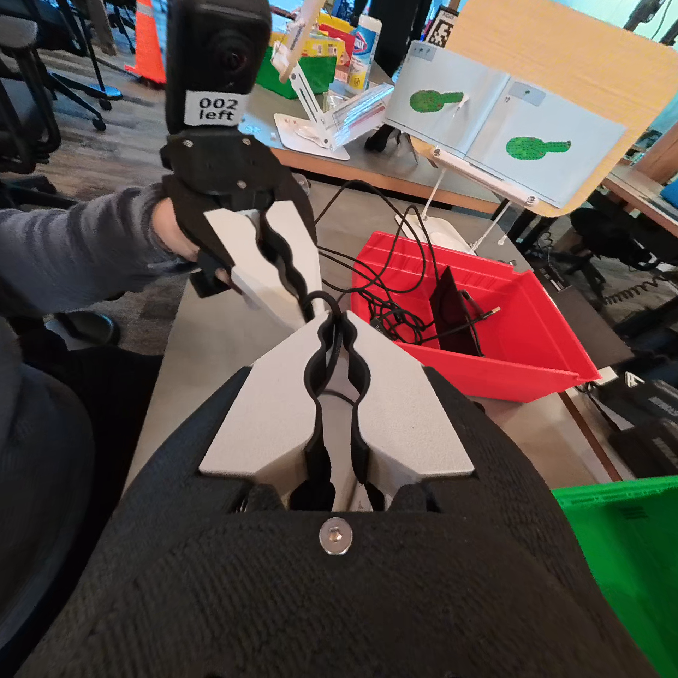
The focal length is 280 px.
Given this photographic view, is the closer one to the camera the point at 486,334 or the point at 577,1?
the point at 486,334

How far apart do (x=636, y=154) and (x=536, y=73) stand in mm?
5515

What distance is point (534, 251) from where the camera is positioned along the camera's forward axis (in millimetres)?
2405

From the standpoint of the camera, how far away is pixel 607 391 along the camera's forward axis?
47.0 centimetres

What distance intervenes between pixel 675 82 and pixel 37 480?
908mm

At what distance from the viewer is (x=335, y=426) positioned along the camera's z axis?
33.3 cm

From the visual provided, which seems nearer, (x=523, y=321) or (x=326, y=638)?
(x=326, y=638)

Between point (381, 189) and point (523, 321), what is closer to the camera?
point (523, 321)

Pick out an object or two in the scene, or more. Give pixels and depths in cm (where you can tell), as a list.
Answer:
- grey table (227, 341): 36.4 cm
- open booklet (506, 135): 49.3 cm
- red bin (477, 381): 36.6 cm
- black hub (453, 315): 42.5 cm
- black USB-C cable (332, 352)

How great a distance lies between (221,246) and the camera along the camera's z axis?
0.564ft

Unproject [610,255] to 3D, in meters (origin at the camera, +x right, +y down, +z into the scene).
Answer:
(1.921, -0.592, 2.016)

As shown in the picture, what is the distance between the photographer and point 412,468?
0.065 m

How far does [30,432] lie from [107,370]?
177 millimetres

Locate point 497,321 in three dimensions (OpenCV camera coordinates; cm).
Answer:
(28.5, -3.2, 51.3)

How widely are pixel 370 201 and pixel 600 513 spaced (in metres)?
0.708

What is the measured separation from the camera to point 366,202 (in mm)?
705

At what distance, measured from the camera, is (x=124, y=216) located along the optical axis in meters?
0.226

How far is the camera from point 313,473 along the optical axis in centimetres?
29.3
